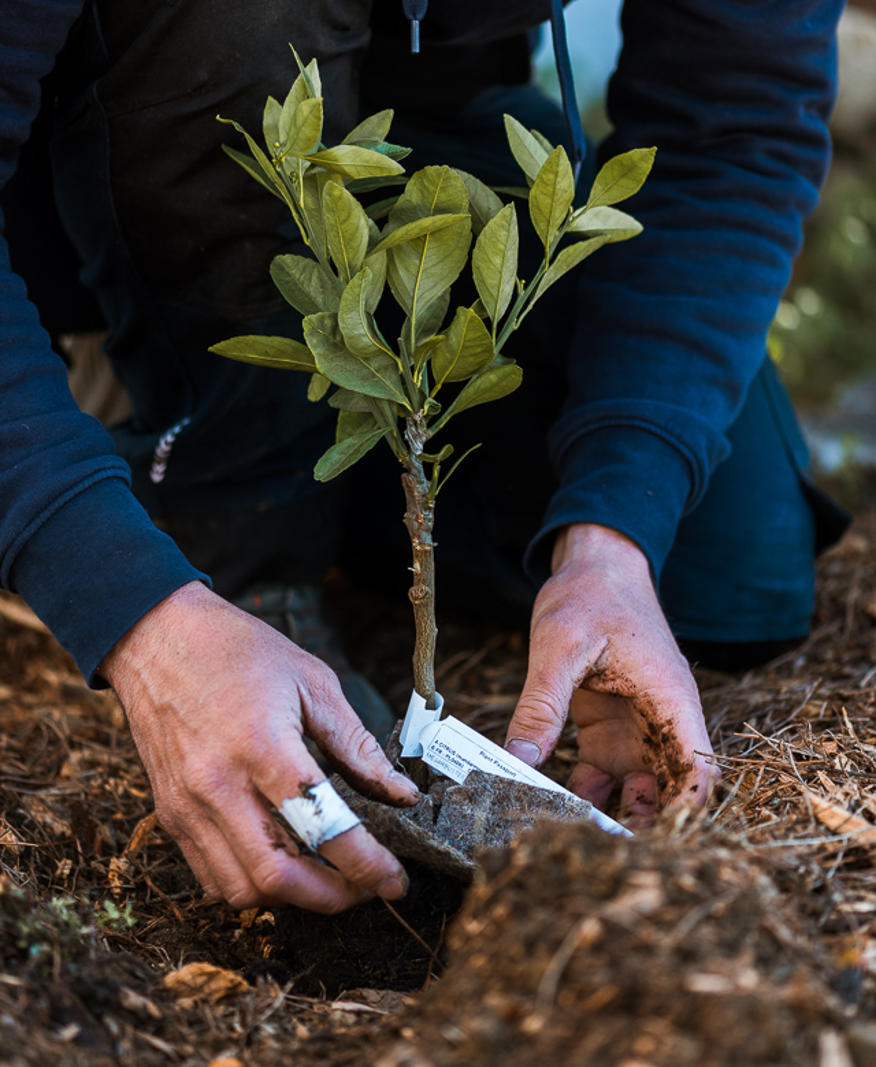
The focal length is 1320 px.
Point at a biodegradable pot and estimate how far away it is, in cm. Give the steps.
Position in the image: (459, 815)
Edge pixels: (360, 818), (590, 813)
Span in the image = sqrt((590 - 360)**2 + (818 - 813)**2) = 230 px
Physical span ~ 10.7 cm
Depth = focal length * physical span / span in the image = 1320 * 10.7 / 230 = 61.4 cm
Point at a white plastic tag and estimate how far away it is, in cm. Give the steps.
Position in the image: (490, 759)
Edge pixels: (422, 732), (630, 833)
Span in the image = sqrt((630 - 422)**2 + (833 - 732)**2) = 231 px
Physical span ~ 11.1 cm
Depth = focal length * physical span / span in the image = 1320 * 11.1 / 231 = 63.4 cm
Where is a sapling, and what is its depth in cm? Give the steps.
Position in the image: (419, 285)
Edge pixels: (392, 115), (424, 701)
Span in the image = sqrt((424 - 392)**2 + (701 - 115)**2) = 587 px
Physical span ~ 27.1 cm
Depth = focal length * physical span / span in the image = 1320 * 27.1 / 587 = 60.9 cm
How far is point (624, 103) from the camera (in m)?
0.896
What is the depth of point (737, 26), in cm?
82.8
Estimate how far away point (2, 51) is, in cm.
62.5
